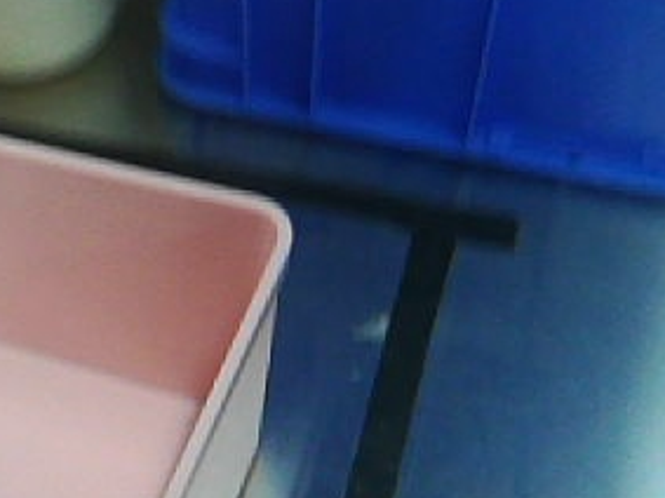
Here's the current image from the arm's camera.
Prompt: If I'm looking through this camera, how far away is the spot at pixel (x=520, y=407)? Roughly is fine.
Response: 420 millimetres

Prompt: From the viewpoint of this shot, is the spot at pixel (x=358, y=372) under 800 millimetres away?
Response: yes

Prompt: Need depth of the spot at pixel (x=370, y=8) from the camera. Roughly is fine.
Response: 465 millimetres

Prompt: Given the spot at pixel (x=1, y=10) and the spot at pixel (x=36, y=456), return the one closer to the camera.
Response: the spot at pixel (x=36, y=456)

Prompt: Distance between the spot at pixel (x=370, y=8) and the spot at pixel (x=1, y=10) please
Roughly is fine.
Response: 156 millimetres

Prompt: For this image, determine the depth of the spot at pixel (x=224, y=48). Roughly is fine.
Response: 499 millimetres

